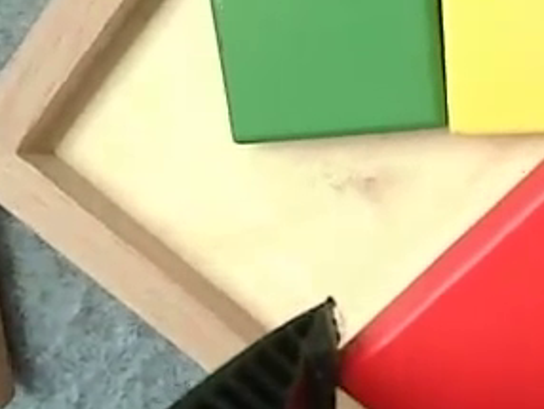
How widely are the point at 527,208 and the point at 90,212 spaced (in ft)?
0.265

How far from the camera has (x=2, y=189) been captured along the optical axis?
15.9 centimetres

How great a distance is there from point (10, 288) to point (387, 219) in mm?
76

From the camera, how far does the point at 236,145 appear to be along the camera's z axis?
0.152 metres

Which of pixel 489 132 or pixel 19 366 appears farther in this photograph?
pixel 19 366

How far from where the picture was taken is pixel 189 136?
15.4cm

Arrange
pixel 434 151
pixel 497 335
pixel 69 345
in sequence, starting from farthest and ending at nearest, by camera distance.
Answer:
1. pixel 69 345
2. pixel 434 151
3. pixel 497 335

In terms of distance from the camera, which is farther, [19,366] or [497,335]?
[19,366]

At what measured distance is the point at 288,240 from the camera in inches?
6.11

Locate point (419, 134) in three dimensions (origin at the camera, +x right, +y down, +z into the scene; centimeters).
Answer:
(2.5, -1.2, 14.3)

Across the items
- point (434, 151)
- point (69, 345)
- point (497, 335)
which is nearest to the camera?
point (497, 335)

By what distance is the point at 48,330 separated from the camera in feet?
0.580

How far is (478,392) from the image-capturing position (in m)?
0.118

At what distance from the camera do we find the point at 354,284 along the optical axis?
15.4 cm

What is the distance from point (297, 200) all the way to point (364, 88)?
0.027 metres

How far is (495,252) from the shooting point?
110mm

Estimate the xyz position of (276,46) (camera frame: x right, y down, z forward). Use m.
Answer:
(0.001, -0.025, 0.136)

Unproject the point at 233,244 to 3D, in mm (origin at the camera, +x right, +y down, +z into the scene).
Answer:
(-7, 7, 158)

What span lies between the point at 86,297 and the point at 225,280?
0.096ft

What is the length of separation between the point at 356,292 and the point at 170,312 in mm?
33

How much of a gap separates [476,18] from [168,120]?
0.057 metres

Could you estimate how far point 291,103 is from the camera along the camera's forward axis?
5.45 inches

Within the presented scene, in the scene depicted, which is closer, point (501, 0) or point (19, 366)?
point (501, 0)
